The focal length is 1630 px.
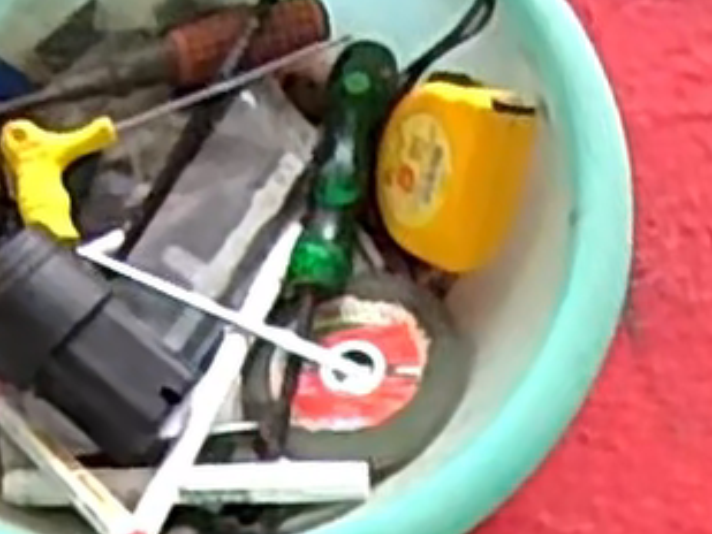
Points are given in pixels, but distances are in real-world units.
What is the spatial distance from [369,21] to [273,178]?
81mm

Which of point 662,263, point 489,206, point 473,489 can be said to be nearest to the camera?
point 473,489

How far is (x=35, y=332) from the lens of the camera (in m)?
0.575

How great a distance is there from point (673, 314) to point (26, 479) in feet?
0.899

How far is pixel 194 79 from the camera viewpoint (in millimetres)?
656

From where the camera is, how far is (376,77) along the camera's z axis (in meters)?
0.665

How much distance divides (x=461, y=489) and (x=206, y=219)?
0.164 metres

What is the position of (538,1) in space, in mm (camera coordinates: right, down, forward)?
(68, -100, 620)

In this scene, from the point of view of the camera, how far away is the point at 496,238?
2.066ft

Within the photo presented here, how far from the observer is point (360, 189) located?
65.2cm

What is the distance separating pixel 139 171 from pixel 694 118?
0.810ft

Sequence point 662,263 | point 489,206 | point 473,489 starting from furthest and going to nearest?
point 662,263, point 489,206, point 473,489

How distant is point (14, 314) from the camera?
0.573 m

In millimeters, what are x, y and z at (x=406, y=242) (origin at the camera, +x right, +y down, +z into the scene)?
(20, -10, 644)

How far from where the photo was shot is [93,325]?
579mm

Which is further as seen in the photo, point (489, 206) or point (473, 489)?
point (489, 206)

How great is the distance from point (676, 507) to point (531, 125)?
0.525 feet

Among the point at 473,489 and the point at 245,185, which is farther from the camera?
the point at 245,185

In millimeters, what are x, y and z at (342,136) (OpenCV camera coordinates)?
(-6, -52, 658)

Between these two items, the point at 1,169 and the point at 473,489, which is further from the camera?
the point at 1,169

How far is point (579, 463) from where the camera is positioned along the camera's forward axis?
0.648 m

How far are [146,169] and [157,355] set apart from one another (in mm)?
94

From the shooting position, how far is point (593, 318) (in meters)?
0.574
